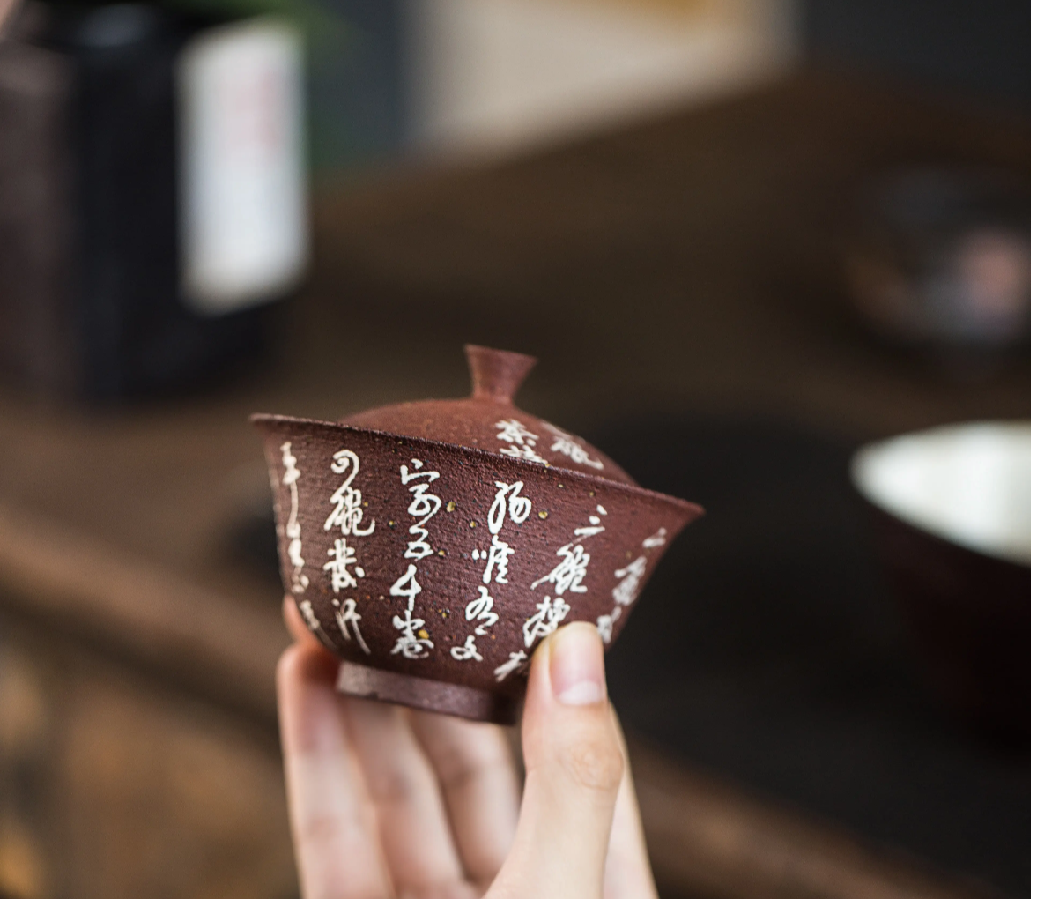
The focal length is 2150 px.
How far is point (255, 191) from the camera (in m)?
0.792
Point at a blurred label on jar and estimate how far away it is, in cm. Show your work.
Location: (241, 166)
Edge pixels: (238, 309), (246, 21)
Size in pixels = √((246 - 238)² + (309 - 21)²) = 288 px
True size ≈ 10.5 cm
Distance from the camera = focal length × true size / size in pixels = 2150 × 10.5 / 288 = 78.4 cm
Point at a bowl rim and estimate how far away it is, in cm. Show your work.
Location: (485, 453)
Edge pixels: (249, 416), (703, 509)
Size in pixels = √((703 - 249)² + (509 - 416)²) = 463 px
True size ≈ 8.9 cm
Distance from the camera = focal length × true size / size in pixels = 2150 × 8.9 / 463 = 41.3 cm
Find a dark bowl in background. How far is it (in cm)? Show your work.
Location: (960, 559)
Edge pixels: (936, 428), (997, 733)
Size in pixels = √((997 - 936)² + (733 - 428)²) = 311 px
True size ≈ 8.1 cm
Distance from the camera = focal length × true size / size in pixels = 2150 × 8.1 / 311 = 56.0 cm
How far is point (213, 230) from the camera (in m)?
0.784
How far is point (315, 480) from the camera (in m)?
0.413
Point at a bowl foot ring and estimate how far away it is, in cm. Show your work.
Location: (426, 694)
Edge pixels: (339, 676), (517, 711)
Size in pixels = √((517 - 339)² + (711 - 676)²) = 181 px
True size ≈ 3.6 cm
Distance from the camera = focal length × true size / size in pixels = 2150 × 3.6 / 181 = 42.8 cm
